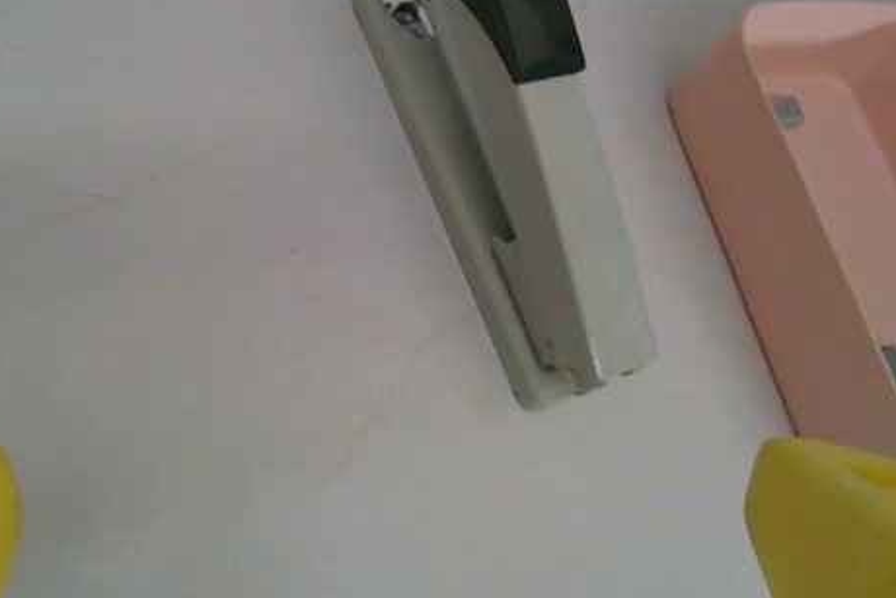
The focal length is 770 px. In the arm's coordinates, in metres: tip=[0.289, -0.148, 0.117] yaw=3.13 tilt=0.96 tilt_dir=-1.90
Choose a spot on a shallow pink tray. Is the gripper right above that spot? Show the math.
Shallow pink tray: at (797, 100)
Where the gripper would land: (206, 518)
Error right in the image ≈ 0.234 m
Error up in the image ≈ 0.166 m
Image right, in the arm's axes = (cos(yaw), sin(yaw)) = (cos(3.13), sin(3.13)) = (-1.000, 0.012)
Image up, in the arm's axes = (-sin(yaw), cos(yaw)) = (-0.012, -1.000)
Move = error right · image right + error up · image up = 0.234 · (-1.000, 0.012) + 0.166 · (-0.012, -1.000) = (-0.236, -0.163) m
Target = tip + move = (0.289, -0.148) + (-0.236, -0.163) = (0.053, -0.311) m
Distance to move = √((-0.236)² + (-0.163)²) = 0.287 m
Lined up (within 0.02 m)? 0.287 ≥ 0.02, so no
